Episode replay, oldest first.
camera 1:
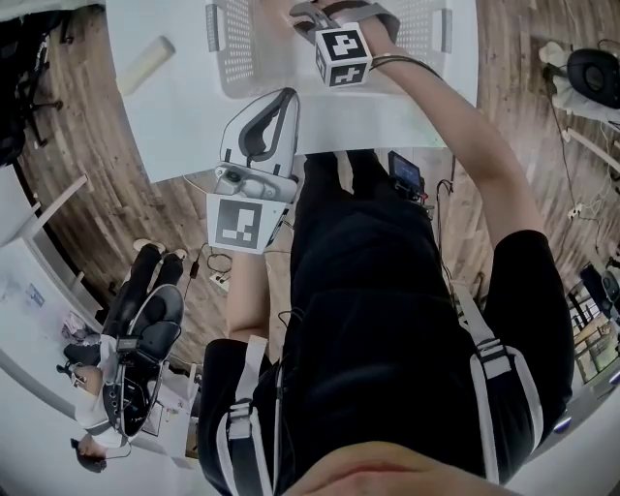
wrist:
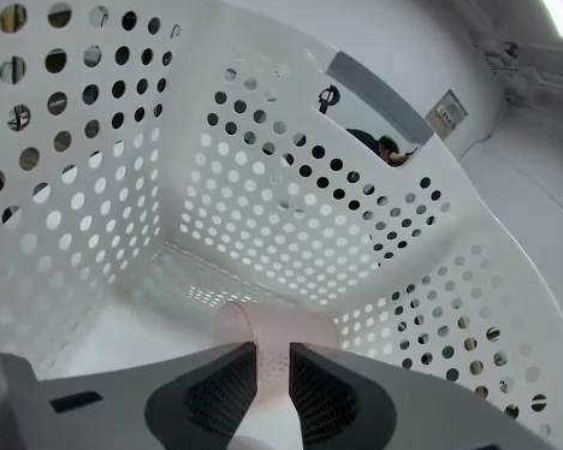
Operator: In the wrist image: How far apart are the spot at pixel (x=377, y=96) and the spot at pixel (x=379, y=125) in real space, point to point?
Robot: The straight-line distance between the spot at pixel (x=377, y=96) and the spot at pixel (x=379, y=125) is 0.39 m.
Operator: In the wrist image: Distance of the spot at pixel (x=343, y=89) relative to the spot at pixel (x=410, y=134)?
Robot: Between the spot at pixel (x=410, y=134) and the spot at pixel (x=343, y=89), the distance is 1.12 m.
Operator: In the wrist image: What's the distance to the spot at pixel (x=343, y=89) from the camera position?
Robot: The estimated depth of the spot at pixel (x=343, y=89) from the camera is 2.07 m.
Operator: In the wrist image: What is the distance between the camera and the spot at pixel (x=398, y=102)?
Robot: The distance between the lens and the spot at pixel (x=398, y=102) is 1.97 m.
